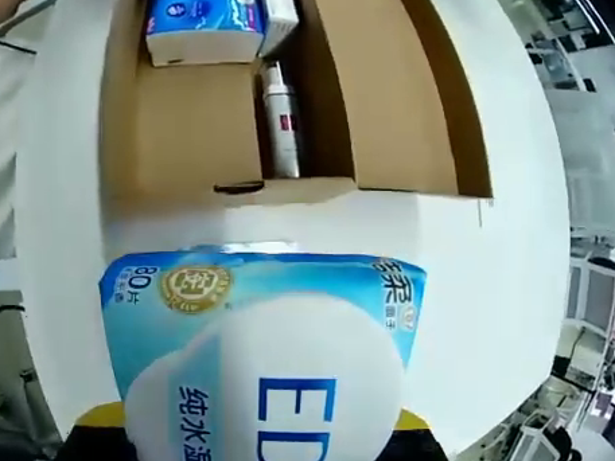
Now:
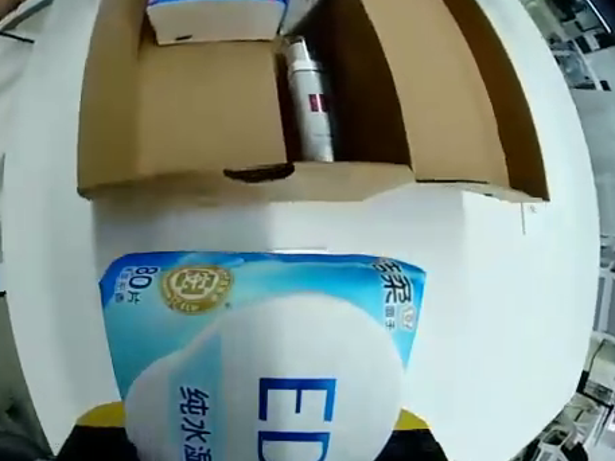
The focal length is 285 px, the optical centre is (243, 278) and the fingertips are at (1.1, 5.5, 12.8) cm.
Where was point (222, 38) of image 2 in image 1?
[209, 61]
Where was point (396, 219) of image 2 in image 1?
[354, 217]
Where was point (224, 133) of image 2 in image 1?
[210, 149]
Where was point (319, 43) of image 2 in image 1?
[291, 69]
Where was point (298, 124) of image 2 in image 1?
[270, 140]
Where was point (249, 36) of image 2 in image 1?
[232, 60]
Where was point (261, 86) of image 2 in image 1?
[241, 106]
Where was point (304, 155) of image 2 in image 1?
[275, 168]
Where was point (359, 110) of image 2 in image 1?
[321, 129]
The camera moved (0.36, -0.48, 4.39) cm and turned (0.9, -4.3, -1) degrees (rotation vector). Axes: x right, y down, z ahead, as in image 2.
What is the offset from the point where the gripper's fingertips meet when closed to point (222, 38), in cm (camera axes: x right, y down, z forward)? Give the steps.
Same point in image 1: (209, 61)
Lens distortion: too large to triangulate
Estimated depth ≈ 17.1 cm
Right of the camera ≈ -1.7 cm
Down from the camera ≈ -19.8 cm
From the fingertips = (right, down, depth) − fingertips = (-1.7, -19.8, 17.1) − (1.1, 5.5, 12.8) = (-2.8, -25.3, 4.3) cm
Between the fingers? no
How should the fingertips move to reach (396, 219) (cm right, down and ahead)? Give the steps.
Same point in image 1: (354, 217)
Lens distortion: too large to triangulate
Estimated depth ≈ 20.9 cm
Right of the camera ≈ 12.7 cm
Down from the camera ≈ -4.9 cm
From the fingertips = (right, down, depth) − fingertips = (12.7, -4.9, 20.9) − (1.1, 5.5, 12.8) = (11.6, -10.4, 8.1) cm
Between the fingers? no
